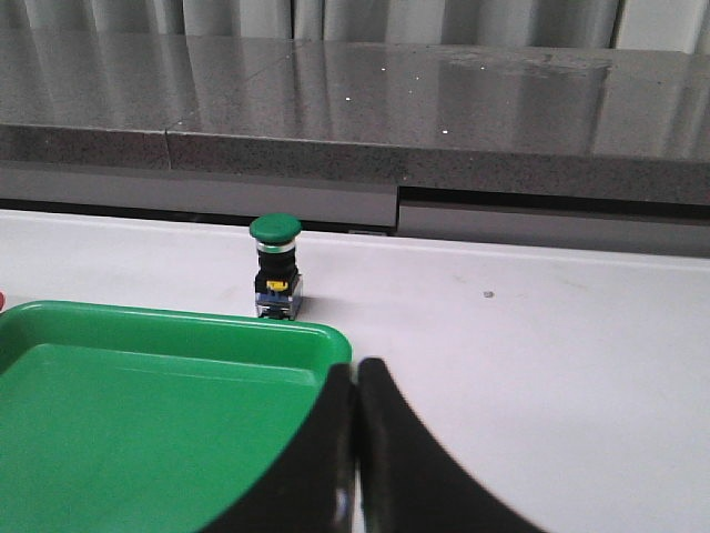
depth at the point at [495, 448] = 32.2 cm.
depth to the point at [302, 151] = 51.2 cm.
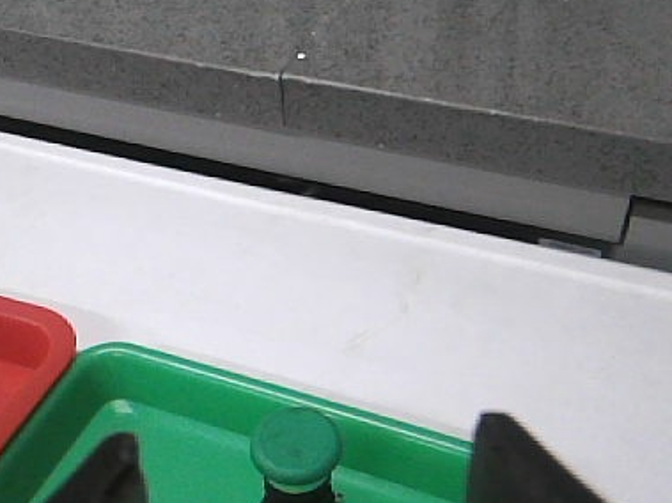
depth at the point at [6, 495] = 41.0 cm.
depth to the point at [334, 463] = 35.7 cm.
